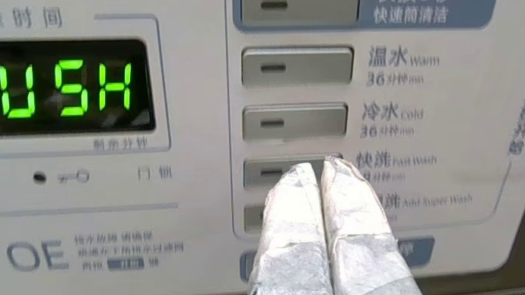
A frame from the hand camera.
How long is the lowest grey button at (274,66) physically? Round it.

3 centimetres

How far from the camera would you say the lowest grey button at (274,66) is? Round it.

13 centimetres

